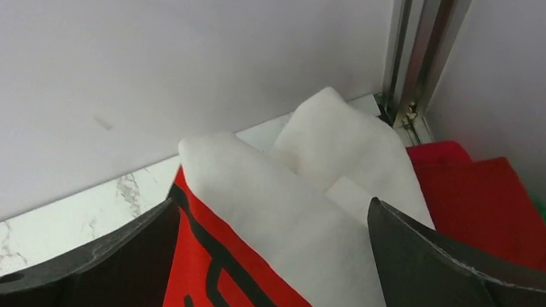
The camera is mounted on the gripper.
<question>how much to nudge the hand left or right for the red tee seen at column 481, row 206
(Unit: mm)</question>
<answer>Maybe 99mm right.</answer>
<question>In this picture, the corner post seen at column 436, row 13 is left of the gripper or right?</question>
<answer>Right, no doubt.</answer>
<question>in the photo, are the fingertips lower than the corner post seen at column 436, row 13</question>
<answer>Yep.</answer>
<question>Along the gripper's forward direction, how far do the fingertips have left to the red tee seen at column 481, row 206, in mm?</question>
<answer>It's 12mm.</answer>
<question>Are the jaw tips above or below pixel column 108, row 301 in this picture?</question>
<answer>In the picture, the jaw tips are above pixel column 108, row 301.</answer>
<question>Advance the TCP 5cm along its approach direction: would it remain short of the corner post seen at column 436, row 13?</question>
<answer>yep</answer>
